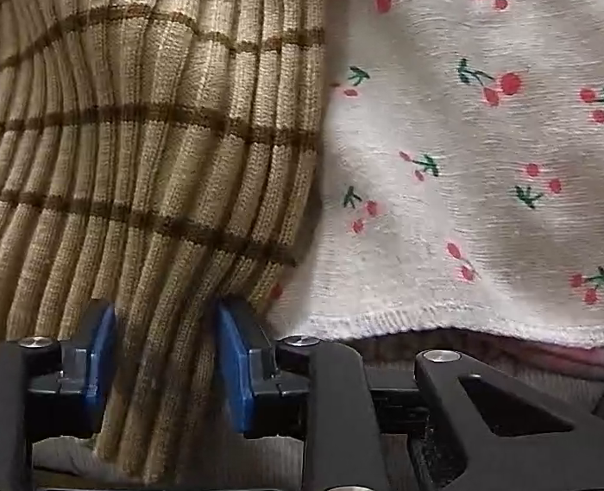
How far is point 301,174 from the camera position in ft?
0.52

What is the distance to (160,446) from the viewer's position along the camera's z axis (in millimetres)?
158

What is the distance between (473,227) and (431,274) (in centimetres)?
2.3

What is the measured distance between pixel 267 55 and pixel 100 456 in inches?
4.53

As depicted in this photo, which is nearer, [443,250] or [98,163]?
[443,250]

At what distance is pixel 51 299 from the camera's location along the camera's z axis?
176 millimetres

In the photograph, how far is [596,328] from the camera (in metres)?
0.15

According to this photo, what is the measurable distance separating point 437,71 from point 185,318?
0.09 meters

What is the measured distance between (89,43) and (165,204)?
0.05 metres

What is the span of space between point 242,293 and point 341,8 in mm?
87

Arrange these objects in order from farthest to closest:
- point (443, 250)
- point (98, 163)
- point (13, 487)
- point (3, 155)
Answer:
1. point (3, 155)
2. point (98, 163)
3. point (443, 250)
4. point (13, 487)

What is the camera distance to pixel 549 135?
0.524ft

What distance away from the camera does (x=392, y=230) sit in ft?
0.50

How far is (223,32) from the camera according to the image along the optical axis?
0.531ft

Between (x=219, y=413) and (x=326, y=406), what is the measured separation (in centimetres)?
8.5

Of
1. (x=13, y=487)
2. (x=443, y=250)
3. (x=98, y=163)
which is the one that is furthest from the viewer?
(x=98, y=163)

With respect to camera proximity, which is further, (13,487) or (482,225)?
(482,225)

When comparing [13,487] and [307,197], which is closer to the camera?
[13,487]

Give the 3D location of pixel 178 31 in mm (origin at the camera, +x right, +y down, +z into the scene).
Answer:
(-31, -55, 157)

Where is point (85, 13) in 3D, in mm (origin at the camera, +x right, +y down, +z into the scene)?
(-59, -65, 164)

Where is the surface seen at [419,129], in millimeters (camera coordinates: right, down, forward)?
(32, -30, 168)

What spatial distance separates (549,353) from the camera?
14.6cm

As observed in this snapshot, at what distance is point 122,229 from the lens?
0.548ft
